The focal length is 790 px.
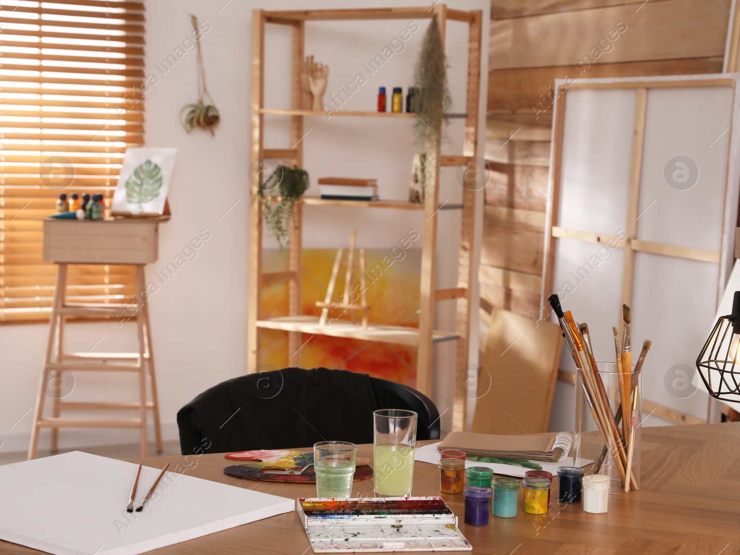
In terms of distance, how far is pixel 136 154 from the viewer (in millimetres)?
3435

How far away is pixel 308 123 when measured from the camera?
12.6ft

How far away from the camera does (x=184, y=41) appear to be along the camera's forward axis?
145 inches

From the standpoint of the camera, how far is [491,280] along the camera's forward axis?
12.1 feet

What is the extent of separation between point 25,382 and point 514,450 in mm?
2868

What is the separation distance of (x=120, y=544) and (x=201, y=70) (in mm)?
3006

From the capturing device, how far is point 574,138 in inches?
122

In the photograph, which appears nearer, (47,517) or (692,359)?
(47,517)

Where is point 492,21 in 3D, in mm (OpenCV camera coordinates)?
(561, -1174, 3637)

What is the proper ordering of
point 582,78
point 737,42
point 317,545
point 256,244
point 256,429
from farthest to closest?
point 256,244 > point 582,78 > point 737,42 > point 256,429 > point 317,545

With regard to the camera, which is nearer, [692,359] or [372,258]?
[692,359]

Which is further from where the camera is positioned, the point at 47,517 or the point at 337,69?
the point at 337,69

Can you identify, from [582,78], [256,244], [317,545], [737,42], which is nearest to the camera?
[317,545]

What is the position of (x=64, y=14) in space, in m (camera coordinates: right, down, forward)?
(-1.36, -1.17, 3.53)

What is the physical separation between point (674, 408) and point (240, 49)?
2.48 metres

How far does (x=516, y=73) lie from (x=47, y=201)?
218cm

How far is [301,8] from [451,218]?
1236mm

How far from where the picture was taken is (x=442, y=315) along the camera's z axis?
3.97 metres

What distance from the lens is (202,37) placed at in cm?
370

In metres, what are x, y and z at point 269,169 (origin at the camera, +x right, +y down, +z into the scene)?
(-0.47, -0.51, 3.72)

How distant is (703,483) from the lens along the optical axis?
143 centimetres

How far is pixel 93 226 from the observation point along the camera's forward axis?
3248 millimetres

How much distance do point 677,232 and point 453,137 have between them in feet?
4.79
